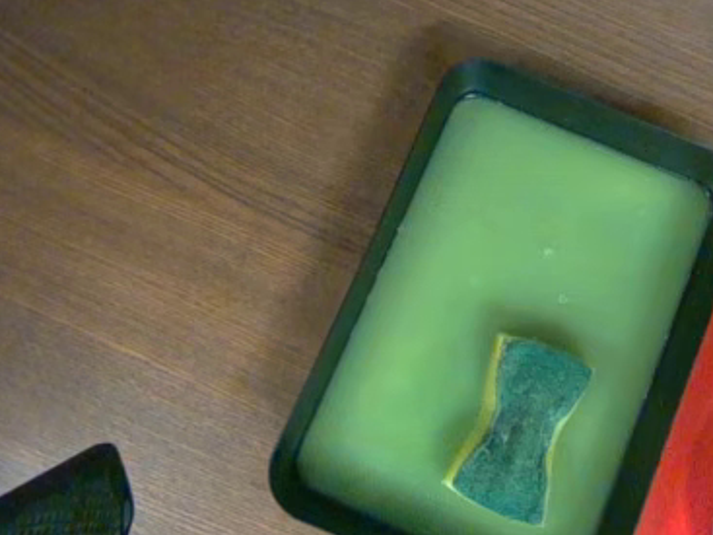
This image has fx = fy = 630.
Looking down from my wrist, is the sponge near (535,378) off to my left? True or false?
false
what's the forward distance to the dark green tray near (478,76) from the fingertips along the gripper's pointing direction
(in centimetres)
31.4 centimetres
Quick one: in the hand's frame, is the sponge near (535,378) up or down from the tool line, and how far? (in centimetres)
down 14.4 centimetres
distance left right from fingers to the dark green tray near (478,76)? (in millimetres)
right 20 millimetres
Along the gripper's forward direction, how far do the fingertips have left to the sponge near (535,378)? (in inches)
8.4 inches
